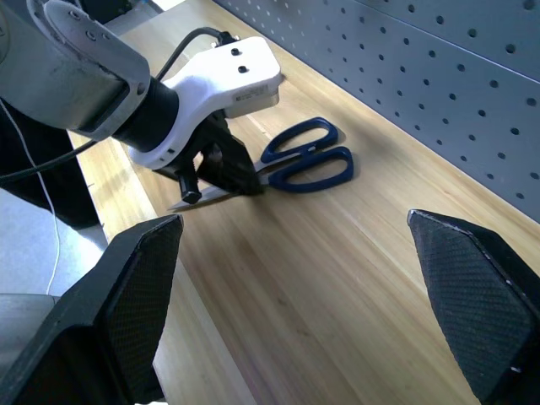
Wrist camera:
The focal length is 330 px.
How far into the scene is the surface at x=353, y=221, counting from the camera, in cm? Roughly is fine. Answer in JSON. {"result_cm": 26}
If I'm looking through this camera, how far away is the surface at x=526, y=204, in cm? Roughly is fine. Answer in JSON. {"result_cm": 24}
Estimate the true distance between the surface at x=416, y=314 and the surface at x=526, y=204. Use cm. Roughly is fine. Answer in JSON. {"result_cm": 12}
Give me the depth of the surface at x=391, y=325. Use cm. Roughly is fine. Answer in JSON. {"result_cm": 22}
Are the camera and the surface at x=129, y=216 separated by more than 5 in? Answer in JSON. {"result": true}
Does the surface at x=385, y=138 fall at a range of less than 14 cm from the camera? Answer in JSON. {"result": false}
